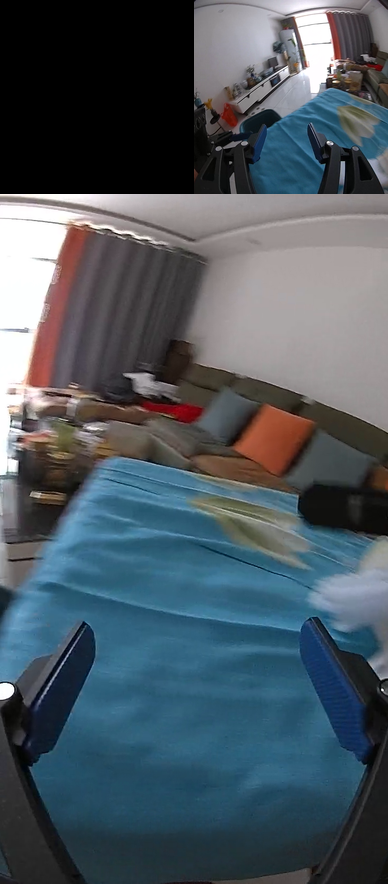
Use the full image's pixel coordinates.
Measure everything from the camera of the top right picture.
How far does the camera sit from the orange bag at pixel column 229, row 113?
134.2 cm
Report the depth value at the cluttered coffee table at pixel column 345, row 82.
84.9 cm
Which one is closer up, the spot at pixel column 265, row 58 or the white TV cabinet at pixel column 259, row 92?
The white TV cabinet at pixel column 259, row 92
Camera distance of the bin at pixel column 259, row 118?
44.8 cm
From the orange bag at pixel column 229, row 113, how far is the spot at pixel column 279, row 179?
161.4 cm
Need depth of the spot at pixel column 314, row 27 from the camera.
279.0 cm
